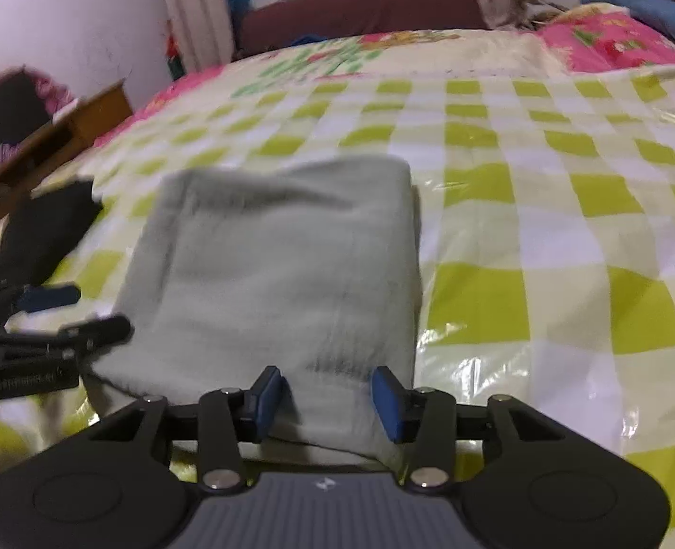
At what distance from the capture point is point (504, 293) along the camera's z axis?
0.592 feet

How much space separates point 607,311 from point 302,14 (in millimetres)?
2333

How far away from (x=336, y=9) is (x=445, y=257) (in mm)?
2183

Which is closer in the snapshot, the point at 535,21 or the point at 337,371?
the point at 337,371

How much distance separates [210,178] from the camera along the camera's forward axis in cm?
23.8

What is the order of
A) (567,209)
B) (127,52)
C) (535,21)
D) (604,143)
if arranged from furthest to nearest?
(127,52) > (535,21) > (604,143) > (567,209)

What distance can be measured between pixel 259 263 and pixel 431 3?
209.4 centimetres

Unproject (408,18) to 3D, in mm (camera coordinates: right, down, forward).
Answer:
(417, -1466, 1621)

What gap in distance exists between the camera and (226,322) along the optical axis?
17.1 centimetres

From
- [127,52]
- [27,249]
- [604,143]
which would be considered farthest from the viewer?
[127,52]

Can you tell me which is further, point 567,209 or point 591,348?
point 567,209

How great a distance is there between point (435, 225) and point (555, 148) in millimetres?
184

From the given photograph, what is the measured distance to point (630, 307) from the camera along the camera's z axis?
153 millimetres

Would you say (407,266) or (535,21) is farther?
(535,21)

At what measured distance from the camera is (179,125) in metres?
0.62

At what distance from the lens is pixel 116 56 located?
66.52 inches

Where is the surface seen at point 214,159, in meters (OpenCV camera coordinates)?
(-0.156, -0.148, 0.422)

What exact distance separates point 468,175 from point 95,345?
0.949ft

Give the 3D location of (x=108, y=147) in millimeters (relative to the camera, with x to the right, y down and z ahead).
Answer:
(-510, -292, 642)

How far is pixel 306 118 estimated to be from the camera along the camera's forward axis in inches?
18.01

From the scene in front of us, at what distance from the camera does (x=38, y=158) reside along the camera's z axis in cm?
113.3

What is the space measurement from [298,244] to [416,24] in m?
2.05

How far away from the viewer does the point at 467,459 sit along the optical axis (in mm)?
112
